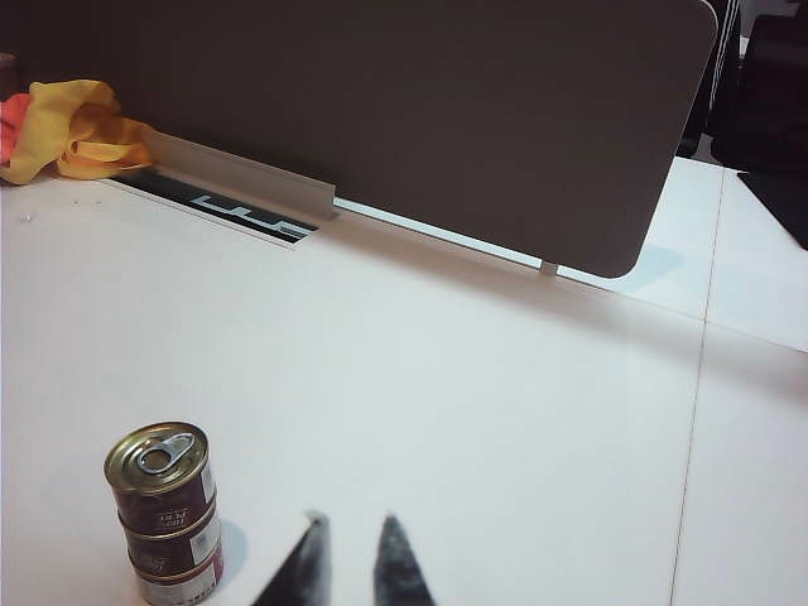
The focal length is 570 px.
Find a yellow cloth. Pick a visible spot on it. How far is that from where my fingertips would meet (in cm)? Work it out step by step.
Where the fingertips would meet: pixel (357, 524), depth ≈ 9.6 cm
Yellow cloth: pixel (73, 126), depth ≈ 89.5 cm
Ahead = object depth − fingertip depth = 89.5 − 9.6 = 79.9 cm
Right of the fingertips ≈ -51.5 cm
Down from the fingertips ≈ -30.8 cm
Distance = √(ahead² + right² + down²) = √(79.9² + (-51.5)² + (-30.8)²) = 99.9 cm
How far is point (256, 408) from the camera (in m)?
0.509
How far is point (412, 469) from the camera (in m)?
0.469
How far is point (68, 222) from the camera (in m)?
0.761
